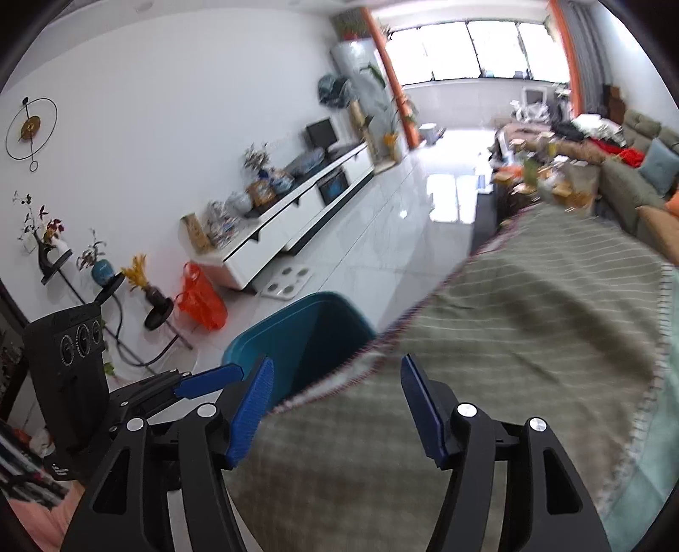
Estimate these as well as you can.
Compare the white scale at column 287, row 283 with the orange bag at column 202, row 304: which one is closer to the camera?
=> The orange bag.
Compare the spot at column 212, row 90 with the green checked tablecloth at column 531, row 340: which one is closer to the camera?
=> The green checked tablecloth at column 531, row 340.
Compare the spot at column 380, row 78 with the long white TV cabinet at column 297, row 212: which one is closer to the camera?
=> The long white TV cabinet at column 297, row 212.
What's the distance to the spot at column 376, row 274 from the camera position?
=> 144.0 cm.
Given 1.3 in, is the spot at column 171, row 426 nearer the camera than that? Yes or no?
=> No.
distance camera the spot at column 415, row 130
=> 290.8 cm.
